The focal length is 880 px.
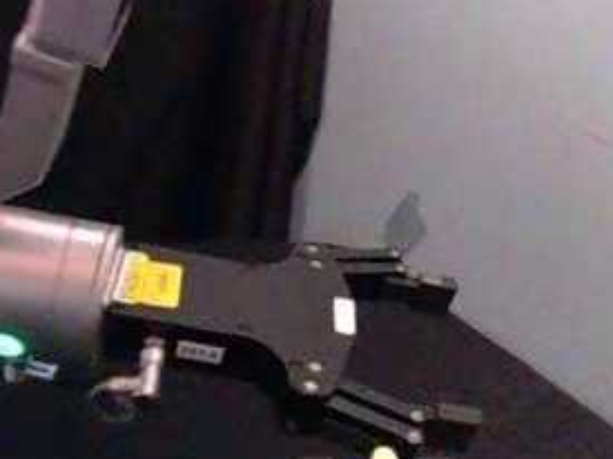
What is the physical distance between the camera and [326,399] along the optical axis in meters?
0.321

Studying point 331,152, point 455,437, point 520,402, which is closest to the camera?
point 455,437

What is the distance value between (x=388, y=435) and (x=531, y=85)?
1.379ft

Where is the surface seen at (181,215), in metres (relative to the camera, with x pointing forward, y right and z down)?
(1.010, -0.142, -0.017)

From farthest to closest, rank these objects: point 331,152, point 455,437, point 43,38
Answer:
point 331,152 > point 455,437 > point 43,38

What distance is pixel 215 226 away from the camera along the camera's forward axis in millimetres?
1011

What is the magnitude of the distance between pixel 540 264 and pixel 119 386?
1.395 feet

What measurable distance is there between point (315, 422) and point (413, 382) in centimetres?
30.3

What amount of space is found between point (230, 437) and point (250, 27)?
552mm

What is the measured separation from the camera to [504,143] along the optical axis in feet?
2.285

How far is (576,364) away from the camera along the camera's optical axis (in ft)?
2.073

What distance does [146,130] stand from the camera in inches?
37.96

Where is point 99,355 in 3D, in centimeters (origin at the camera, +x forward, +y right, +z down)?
(34.1, -7.9, 4.8)

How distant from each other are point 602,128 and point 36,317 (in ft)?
1.392

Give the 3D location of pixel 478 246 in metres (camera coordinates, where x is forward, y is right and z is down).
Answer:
(0.732, 0.144, 0.014)

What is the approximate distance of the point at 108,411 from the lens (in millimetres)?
338

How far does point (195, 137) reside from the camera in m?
0.987

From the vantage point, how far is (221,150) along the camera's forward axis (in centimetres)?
99.4

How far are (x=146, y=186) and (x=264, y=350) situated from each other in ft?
2.217

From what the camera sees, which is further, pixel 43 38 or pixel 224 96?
pixel 224 96

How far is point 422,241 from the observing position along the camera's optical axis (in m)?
0.804

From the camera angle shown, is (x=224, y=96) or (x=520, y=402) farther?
(x=224, y=96)
